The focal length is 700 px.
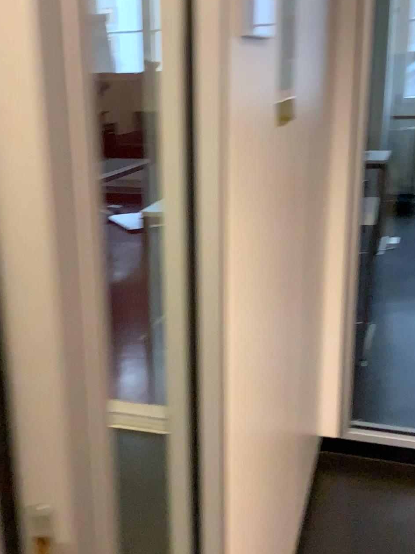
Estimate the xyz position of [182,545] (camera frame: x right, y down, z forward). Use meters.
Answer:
(-0.04, 0.43, 1.13)

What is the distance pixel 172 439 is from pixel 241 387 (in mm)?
255

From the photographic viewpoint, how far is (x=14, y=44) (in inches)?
18.2

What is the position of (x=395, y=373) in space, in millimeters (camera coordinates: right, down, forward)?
(940, 483, 3537)

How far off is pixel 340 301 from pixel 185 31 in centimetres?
186

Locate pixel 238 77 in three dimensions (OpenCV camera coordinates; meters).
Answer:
(0.04, -0.28, 0.97)

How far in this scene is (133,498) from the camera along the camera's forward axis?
2124 millimetres

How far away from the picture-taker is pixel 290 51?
1.65 m

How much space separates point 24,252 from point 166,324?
0.50 metres

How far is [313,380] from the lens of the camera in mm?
2657

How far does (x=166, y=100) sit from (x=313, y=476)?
210 cm

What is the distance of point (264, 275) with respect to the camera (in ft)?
4.87

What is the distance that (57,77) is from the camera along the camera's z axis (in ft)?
1.52

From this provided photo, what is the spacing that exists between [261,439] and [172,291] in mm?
697

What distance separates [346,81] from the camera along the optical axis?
2.40m

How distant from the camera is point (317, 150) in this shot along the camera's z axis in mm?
2424

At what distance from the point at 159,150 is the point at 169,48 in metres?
0.16

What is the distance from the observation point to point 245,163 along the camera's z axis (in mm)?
1115
